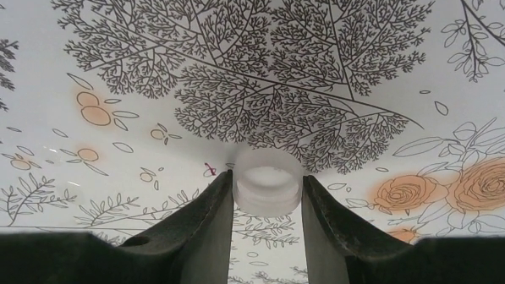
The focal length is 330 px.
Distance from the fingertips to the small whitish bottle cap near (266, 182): 0.002 m.
